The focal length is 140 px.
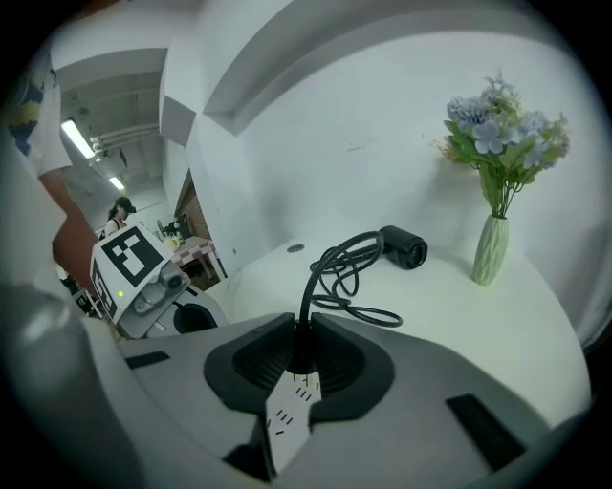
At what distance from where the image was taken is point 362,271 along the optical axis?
31.8 centimetres

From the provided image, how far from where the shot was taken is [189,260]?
3.405 feet

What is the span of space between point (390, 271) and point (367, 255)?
64mm

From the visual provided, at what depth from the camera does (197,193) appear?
82.6 cm

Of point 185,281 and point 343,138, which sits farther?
point 343,138

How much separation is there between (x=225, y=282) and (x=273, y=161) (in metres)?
0.50

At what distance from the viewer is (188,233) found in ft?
8.01

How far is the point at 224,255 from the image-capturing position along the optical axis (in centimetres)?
86.6

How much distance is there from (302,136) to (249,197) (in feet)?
1.45

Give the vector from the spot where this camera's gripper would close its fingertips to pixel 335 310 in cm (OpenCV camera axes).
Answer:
(5.7, 6.8, 13.0)

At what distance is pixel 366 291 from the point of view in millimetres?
260

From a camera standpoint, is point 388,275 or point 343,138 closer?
point 388,275

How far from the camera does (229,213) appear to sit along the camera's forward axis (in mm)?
670

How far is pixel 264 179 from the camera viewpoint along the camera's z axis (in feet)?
2.08

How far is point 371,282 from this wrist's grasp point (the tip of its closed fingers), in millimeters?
226

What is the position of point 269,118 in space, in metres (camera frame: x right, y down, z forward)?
(-0.153, -0.502, 0.474)

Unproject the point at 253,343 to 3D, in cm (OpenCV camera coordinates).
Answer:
(-2.6, 5.0, 6.1)

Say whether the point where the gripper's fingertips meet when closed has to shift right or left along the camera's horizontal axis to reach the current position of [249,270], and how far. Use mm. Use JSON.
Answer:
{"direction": "left", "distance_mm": 181}

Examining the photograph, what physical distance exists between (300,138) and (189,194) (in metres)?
2.13

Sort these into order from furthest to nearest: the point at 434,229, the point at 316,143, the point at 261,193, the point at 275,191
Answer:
1. the point at 261,193
2. the point at 275,191
3. the point at 316,143
4. the point at 434,229

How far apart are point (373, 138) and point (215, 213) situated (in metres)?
0.75

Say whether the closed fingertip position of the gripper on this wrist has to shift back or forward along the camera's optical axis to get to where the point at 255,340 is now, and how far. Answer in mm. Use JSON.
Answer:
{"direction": "back", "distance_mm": 44}

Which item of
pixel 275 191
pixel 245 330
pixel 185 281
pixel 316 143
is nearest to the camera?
pixel 245 330

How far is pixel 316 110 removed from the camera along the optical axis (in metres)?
0.36

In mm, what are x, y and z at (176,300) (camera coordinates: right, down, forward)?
(-158, 71, 133)

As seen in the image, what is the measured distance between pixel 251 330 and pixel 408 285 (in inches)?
11.35

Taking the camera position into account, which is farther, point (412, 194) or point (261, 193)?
point (261, 193)
